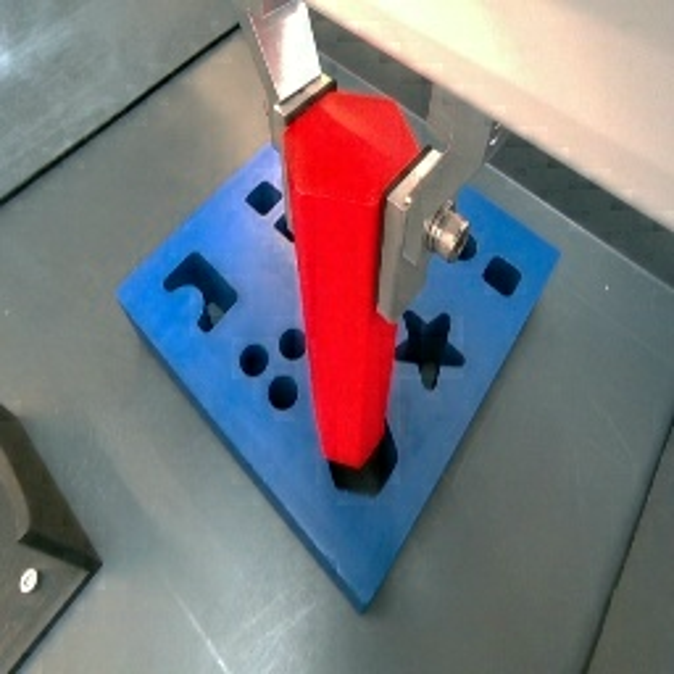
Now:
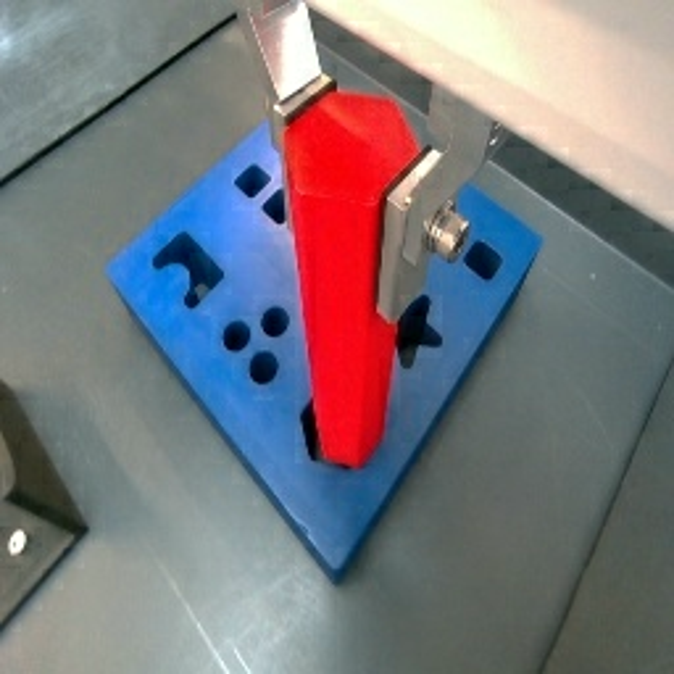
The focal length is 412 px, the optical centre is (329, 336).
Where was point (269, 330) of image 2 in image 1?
[288, 353]
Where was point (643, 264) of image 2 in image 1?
[657, 274]
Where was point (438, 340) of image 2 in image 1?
[460, 361]
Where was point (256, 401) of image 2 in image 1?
[276, 427]
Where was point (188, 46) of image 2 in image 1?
[190, 58]
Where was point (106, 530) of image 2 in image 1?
[120, 564]
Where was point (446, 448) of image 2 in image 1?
[467, 468]
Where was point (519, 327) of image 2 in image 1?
[536, 342]
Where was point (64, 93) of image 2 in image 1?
[65, 109]
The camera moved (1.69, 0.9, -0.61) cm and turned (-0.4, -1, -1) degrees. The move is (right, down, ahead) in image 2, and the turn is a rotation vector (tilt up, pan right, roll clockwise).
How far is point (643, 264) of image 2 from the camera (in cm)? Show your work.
Match in image 1: (657, 274)
Lens distortion: small, but non-square pixels can throw off triangulation
Estimated depth: about 34.5 cm
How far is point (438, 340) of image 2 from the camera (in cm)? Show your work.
Match in image 1: (460, 361)
Lens distortion: small
Without the rotation = (460, 361) rotated by (0.4, 1, 1) degrees = (467, 361)
Shift in x = 467 - 438 = 29 px
Pixels from centre = 467 - 329 = 138 px
Depth = (focal length * move right - pixels from centre * move ahead) / shift = (412 * 1.69 - 138 * (-0.61)) / 29 = (696.28 - (-84.18)) / 29 = 780.46 / 29 = 26.9 cm
